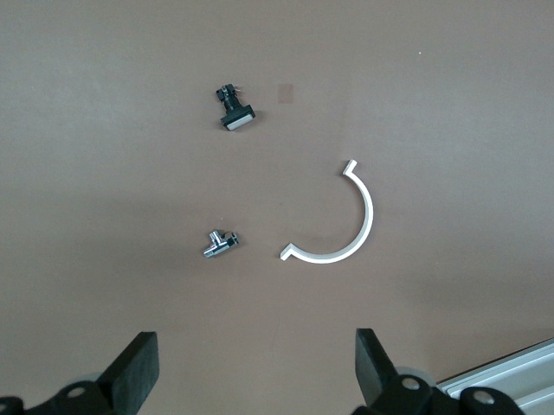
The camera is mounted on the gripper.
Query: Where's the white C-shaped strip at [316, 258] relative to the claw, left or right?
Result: right
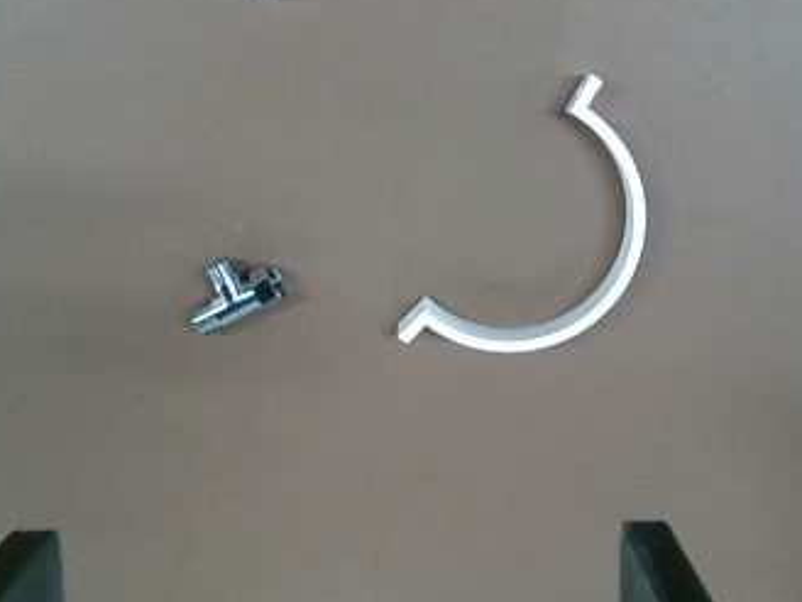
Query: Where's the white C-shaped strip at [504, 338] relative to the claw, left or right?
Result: right
